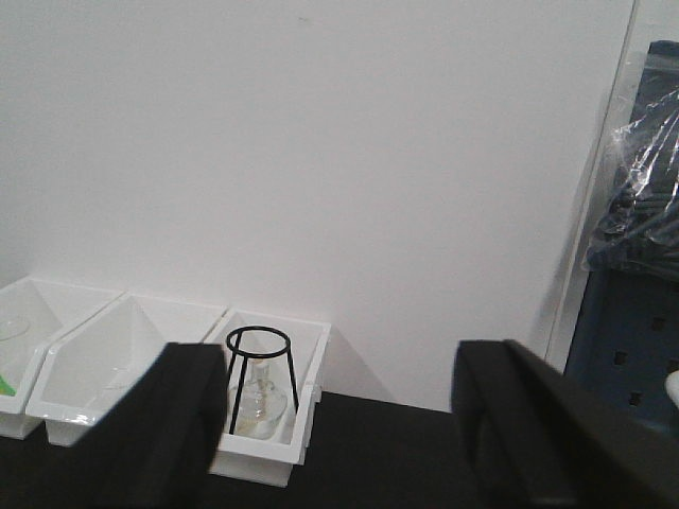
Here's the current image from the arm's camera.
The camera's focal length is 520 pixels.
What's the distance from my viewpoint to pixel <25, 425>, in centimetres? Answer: Approx. 63.1 centimetres
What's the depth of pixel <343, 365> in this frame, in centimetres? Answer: Approx. 81.0 centimetres
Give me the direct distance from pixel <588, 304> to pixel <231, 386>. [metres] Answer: Approx. 0.486 metres
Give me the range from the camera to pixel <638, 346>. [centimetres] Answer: Approx. 71.9 centimetres
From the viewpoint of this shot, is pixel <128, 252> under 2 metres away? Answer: Yep
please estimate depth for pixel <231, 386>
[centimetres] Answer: Approx. 64.2 centimetres
